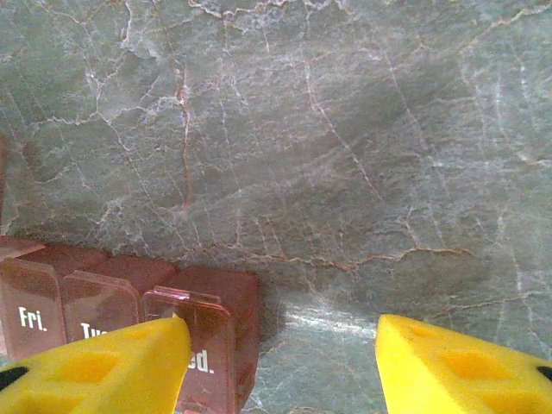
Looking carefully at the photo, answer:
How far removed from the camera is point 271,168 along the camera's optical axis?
0.097 meters

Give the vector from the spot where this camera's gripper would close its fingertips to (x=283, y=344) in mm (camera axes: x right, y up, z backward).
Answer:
(1, -10, -16)

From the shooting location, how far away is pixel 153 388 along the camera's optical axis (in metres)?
0.071

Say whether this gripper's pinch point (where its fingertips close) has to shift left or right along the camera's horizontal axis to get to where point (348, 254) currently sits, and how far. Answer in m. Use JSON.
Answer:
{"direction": "right", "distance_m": 0.019}

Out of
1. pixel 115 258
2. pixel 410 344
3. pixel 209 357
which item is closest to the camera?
pixel 410 344

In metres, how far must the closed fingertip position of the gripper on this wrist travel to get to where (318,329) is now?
0.016

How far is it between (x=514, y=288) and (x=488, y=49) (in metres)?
0.058

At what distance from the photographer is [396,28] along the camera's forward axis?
80mm

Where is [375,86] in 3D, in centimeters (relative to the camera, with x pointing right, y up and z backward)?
(2.4, 2.9, -8.4)

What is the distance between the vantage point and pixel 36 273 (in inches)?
4.10

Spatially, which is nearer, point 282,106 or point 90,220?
point 282,106

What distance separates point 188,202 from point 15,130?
0.245ft

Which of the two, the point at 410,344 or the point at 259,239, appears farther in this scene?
the point at 259,239

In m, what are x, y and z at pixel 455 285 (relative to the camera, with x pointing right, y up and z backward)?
(0.047, -0.021, -0.089)

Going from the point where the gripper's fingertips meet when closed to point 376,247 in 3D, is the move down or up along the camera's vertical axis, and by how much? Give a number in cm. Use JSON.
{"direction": "up", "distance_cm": 2.3}

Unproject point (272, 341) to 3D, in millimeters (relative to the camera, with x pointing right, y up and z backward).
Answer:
(-2, -45, -110)

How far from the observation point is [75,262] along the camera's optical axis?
10.9cm

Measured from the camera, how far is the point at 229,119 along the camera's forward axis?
9.7cm

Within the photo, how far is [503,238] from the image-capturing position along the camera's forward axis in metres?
0.083

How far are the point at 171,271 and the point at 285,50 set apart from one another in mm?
75

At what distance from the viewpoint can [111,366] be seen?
0.070 meters

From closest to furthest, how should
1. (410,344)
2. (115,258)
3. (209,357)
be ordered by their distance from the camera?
(410,344)
(209,357)
(115,258)

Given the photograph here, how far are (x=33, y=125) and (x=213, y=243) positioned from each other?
0.262 ft

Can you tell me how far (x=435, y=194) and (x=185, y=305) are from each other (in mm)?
71

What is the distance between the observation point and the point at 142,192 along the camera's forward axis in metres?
0.112

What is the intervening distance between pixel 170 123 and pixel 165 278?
0.155 ft
